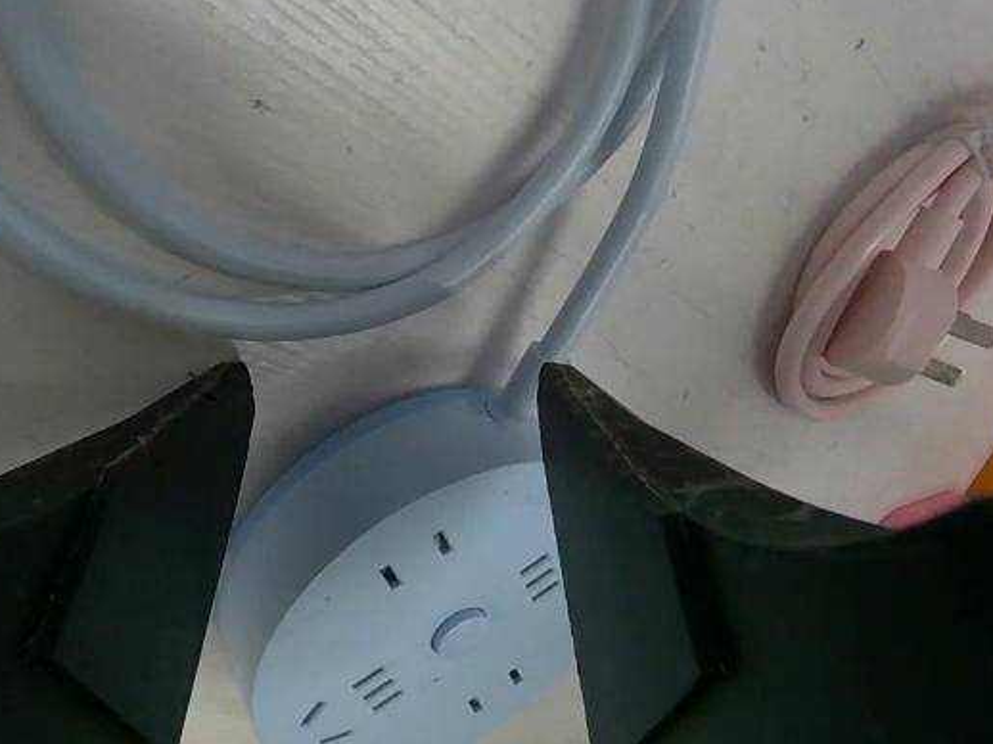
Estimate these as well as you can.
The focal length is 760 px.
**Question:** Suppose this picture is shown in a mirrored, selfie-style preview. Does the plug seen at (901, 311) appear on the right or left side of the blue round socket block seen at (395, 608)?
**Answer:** left

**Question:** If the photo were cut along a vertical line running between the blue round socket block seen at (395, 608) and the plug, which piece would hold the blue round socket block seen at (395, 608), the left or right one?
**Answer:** left

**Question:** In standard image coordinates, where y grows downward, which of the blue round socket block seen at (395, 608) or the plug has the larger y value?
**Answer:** the blue round socket block

